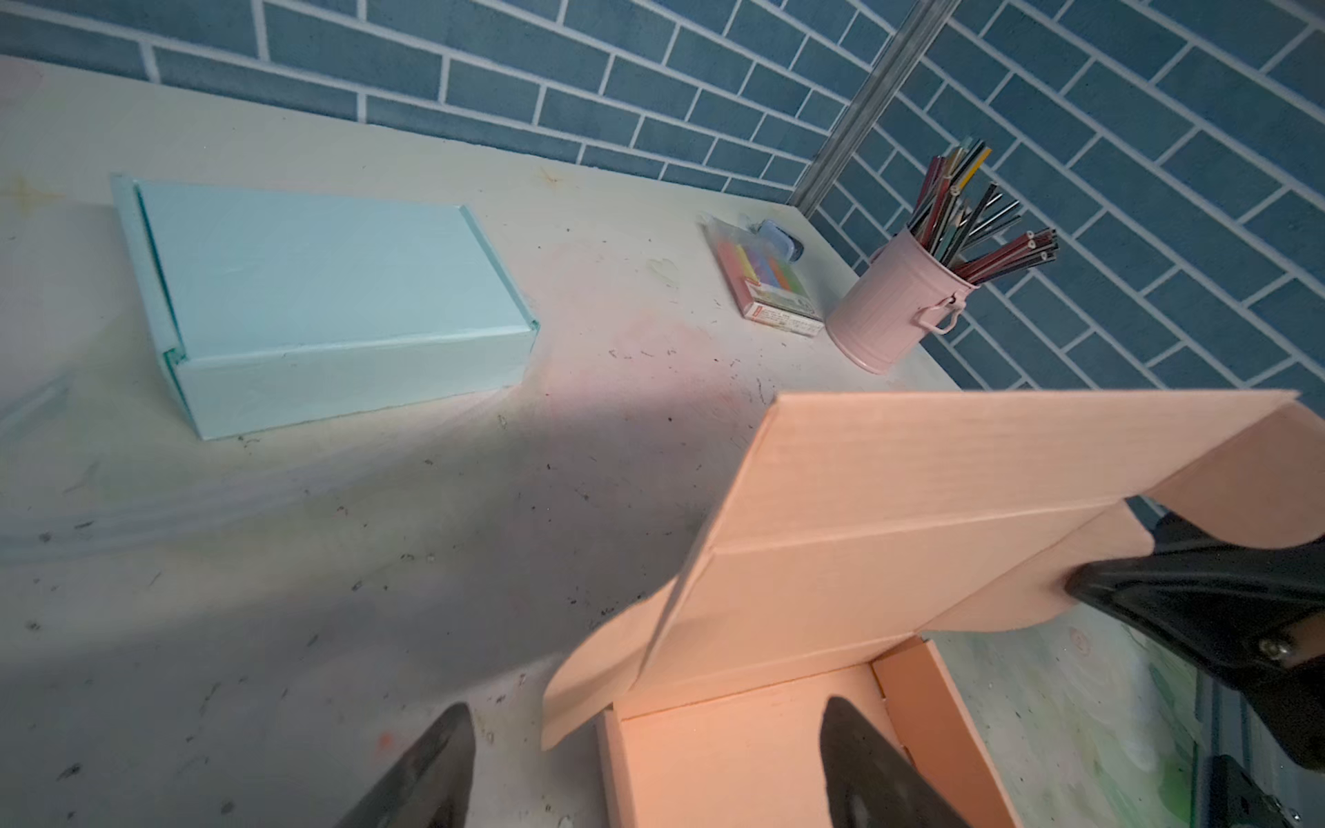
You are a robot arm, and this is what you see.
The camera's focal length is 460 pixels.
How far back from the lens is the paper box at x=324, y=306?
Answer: approx. 0.208 m
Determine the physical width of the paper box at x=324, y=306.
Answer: approx. 0.109 m
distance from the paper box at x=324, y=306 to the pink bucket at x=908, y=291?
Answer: approx. 0.485 m
